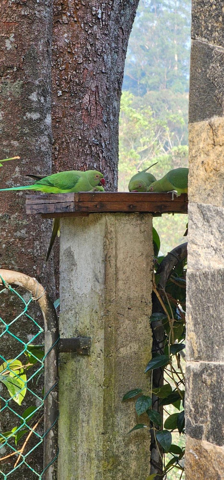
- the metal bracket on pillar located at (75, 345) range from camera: 7.2 ft
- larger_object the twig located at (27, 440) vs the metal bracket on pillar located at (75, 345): the twig
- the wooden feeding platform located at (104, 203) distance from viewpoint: 7.0 ft
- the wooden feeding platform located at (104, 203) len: 1.5 ft
